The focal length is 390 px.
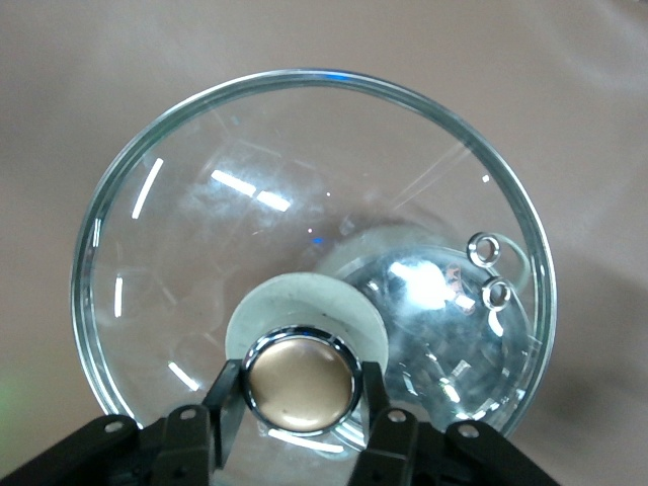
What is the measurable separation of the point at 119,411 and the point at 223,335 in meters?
0.066

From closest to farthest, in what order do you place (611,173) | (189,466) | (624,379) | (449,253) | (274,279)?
(189,466), (274,279), (449,253), (611,173), (624,379)

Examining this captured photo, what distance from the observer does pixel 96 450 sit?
0.098m

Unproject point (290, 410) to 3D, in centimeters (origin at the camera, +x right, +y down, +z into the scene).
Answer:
(-1.4, 6.0, 14.4)

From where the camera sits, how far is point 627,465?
1.841 ft

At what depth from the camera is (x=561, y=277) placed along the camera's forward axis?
51.6 cm

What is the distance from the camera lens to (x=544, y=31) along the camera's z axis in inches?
18.16

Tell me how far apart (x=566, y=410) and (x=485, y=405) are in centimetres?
45.2

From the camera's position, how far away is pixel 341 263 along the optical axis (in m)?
0.223

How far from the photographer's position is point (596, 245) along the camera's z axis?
0.508m

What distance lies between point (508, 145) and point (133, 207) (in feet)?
1.451

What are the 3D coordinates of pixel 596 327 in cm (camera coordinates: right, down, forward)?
(36.6, 10.9, 52.8)

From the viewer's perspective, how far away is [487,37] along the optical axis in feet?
1.520

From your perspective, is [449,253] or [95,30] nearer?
[449,253]

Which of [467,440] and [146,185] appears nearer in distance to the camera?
[467,440]

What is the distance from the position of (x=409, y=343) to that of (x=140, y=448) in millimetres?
135

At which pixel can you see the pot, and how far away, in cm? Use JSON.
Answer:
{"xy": [435, 304], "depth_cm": 20.0}

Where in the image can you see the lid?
(203, 224)

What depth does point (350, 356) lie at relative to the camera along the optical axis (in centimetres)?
14.5
